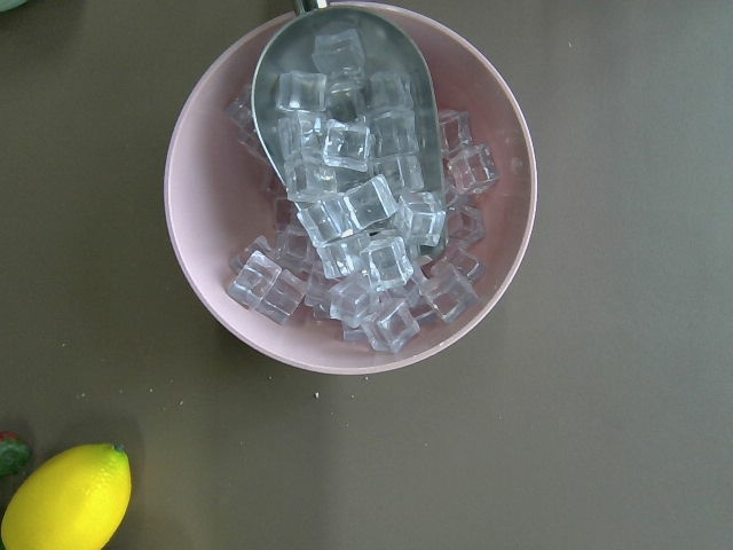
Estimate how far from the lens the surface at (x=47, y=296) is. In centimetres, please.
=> About 38.9 centimetres.
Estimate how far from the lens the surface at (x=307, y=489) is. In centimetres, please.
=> About 37.6 centimetres.
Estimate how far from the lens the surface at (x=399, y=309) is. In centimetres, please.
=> About 29.8 centimetres.
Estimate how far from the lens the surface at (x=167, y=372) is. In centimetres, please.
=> About 38.3 centimetres.
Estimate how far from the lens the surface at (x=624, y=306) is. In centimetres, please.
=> About 36.8 centimetres.
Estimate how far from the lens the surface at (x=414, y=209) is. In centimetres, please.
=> About 28.6 centimetres.
